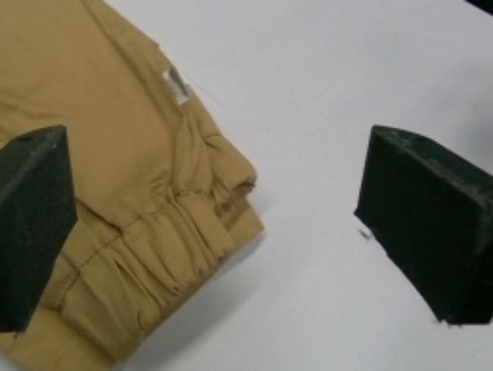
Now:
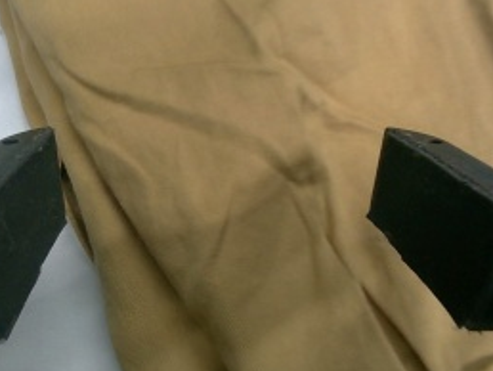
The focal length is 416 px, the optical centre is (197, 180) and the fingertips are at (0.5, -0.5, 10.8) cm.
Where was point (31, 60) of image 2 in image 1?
out of view
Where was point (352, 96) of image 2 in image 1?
[45, 101]
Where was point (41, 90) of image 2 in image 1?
out of view
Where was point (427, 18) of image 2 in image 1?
[88, 56]
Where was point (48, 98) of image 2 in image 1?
out of view
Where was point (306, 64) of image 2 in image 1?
[1, 88]
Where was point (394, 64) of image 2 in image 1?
[70, 81]
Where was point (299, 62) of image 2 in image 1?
out of view
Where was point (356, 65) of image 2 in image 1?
[41, 86]
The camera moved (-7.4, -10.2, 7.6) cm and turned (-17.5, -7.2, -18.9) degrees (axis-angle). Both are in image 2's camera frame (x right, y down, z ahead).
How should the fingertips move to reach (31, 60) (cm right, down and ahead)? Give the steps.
Match in image 1: out of view, so can't triangulate
Estimated depth ≈ 11.9 cm
Right of the camera = (x − centre x) × depth / focal length = (31 − 197) × 11.9 / 416 = -4.7 cm
Down from the camera = (y − centre y) × depth / focal length = (60 − 180) × 11.9 / 416 = -3.4 cm
From the fingertips = (right, down, depth) − fingertips = (-4.7, -3.4, 11.9) − (0.5, -0.5, 10.8) = (-5.2, -2.9, 1.1) cm
Between the fingers? no
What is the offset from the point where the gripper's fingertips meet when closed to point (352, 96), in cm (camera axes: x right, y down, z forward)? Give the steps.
Match in image 1: (45, 101)
Lens distortion: small
With the camera's turn undone = (45, 101) rotated by (17.5, 7.2, 18.9) degrees = (144, -79)
Disparity in x = 144 − 352 = -208 px
Pixels from centre = 144 − 197 = -53 px
Depth = (focal length × move right − pixels from centre × move ahead) / disparity = (416 × (-7.4) − (-53) × 7.6) / (-208) = (-3078.4 − (-402.8)) / (-208) = -2675.6 / (-208) = 12.9 cm
Right of the camera = (x − centre x) × depth / focal length = (352 − 197) × 12.9 / 416 = 4.8 cm
Down from the camera = (y − centre y) × depth / focal length = (96 − 180) × 12.9 / 416 = -2.6 cm
From the fingertips = (right, down, depth) − fingertips = (4.8, -2.6, 12.9) − (0.5, -0.5, 10.8) = (4.3, -2.1, 2.1) cm
Between the fingers? no
